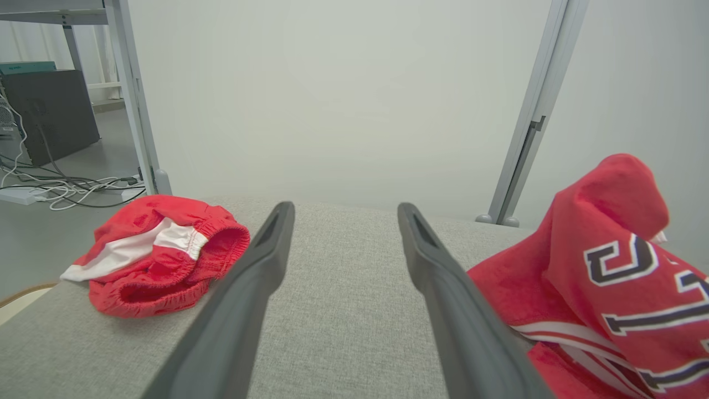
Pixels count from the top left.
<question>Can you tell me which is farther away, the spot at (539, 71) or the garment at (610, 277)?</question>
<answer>the spot at (539, 71)</answer>
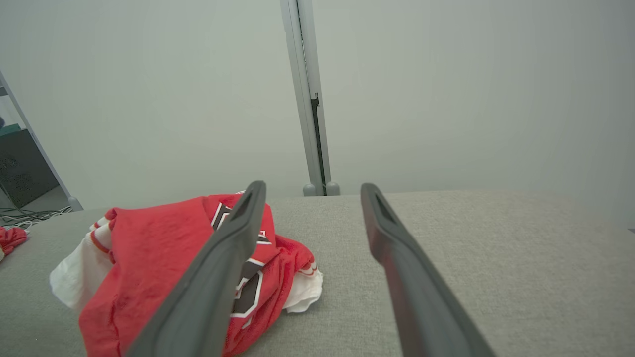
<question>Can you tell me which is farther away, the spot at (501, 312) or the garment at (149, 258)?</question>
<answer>the spot at (501, 312)</answer>
